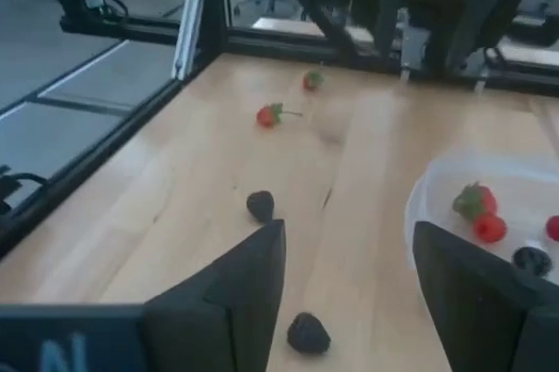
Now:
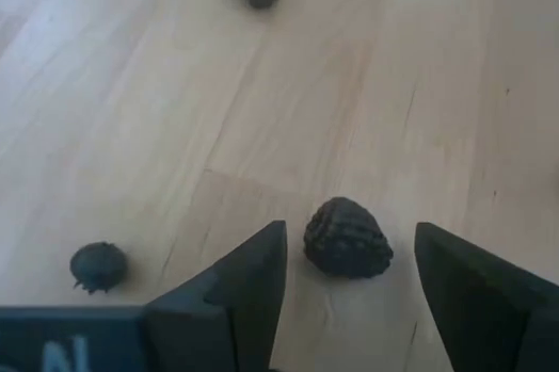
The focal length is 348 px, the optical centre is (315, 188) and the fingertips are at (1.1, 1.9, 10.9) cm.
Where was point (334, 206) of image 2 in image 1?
[299, 315]
